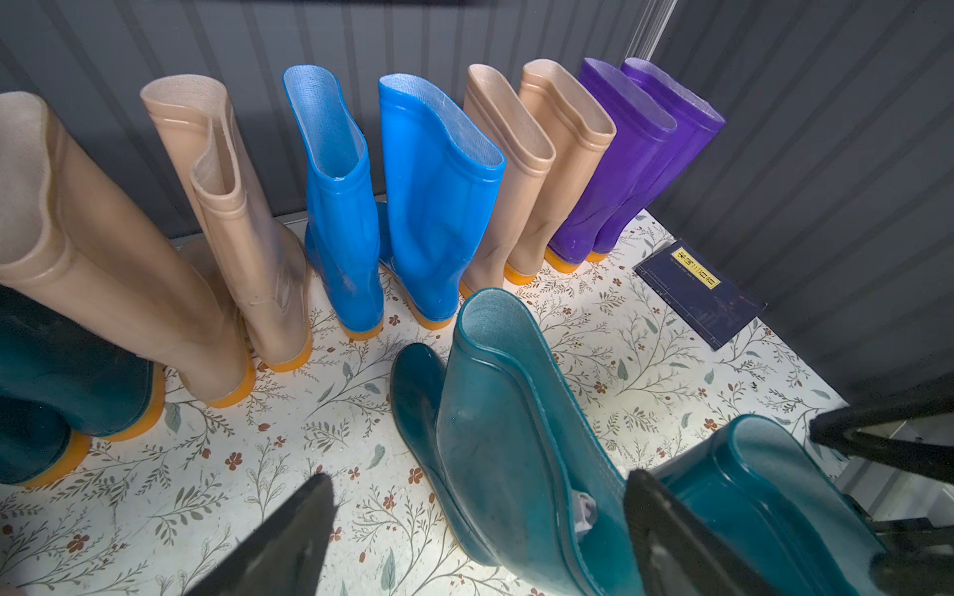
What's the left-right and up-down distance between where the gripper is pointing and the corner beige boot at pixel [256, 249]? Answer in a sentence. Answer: Adjust 172 millimeters to the left and 1 millimeter up.
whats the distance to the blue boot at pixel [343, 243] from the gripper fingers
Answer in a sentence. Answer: The blue boot at pixel [343, 243] is 257 millimeters away.
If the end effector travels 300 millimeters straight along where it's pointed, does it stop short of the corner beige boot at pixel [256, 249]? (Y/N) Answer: N.
